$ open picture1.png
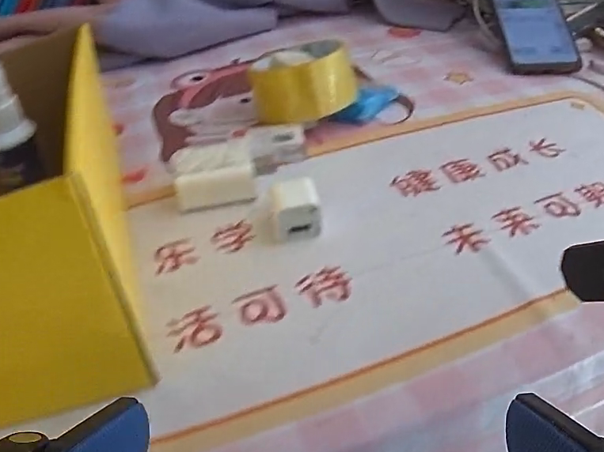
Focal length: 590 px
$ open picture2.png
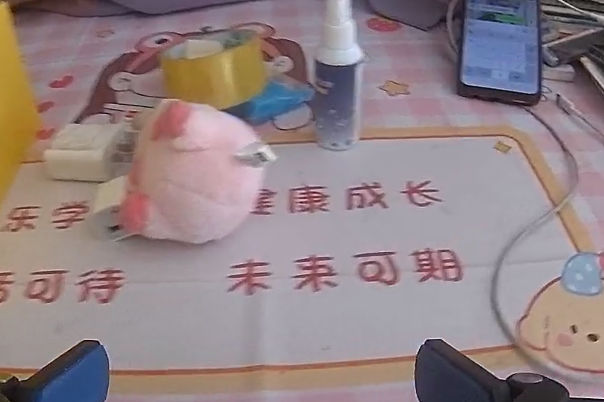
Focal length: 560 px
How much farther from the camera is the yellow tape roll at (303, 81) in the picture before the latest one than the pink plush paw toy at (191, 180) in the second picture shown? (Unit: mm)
109 millimetres.
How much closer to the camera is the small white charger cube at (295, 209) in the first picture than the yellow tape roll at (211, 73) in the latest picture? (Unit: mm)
74 millimetres.
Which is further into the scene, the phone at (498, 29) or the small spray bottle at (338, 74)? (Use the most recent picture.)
The phone.
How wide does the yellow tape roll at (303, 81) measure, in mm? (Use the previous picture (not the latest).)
77 millimetres.
